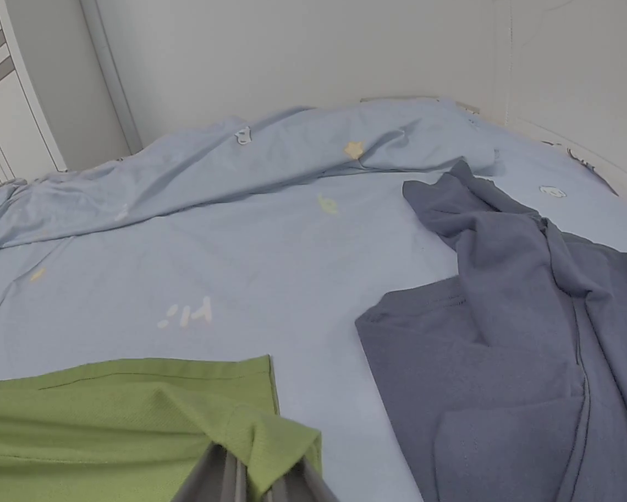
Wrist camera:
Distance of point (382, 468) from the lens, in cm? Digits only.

12.7

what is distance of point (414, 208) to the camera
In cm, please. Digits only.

35.0

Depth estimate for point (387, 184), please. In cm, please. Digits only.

42.1

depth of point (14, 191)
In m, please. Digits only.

0.622

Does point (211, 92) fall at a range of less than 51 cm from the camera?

no

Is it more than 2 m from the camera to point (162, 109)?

no

